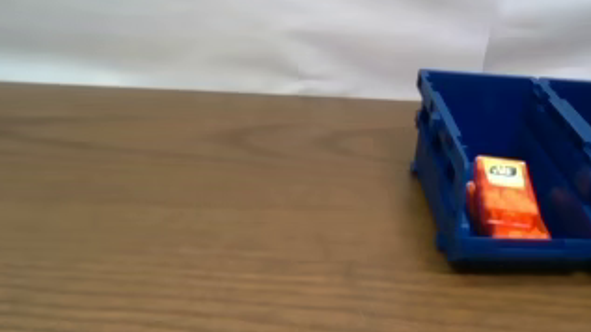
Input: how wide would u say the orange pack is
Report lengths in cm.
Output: That'd be about 4.4 cm.
